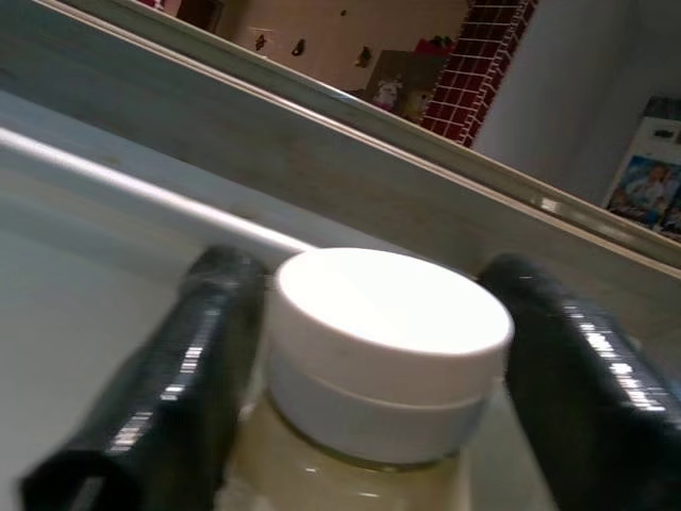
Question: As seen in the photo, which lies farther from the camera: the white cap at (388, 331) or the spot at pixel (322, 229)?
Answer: The spot at pixel (322, 229).

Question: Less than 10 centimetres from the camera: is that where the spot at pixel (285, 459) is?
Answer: Yes.

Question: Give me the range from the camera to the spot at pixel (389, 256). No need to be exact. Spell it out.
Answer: Nine centimetres.

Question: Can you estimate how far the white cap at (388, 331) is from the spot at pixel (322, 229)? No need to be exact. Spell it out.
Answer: Seven centimetres.

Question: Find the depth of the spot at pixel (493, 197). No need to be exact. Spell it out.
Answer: Twelve centimetres.

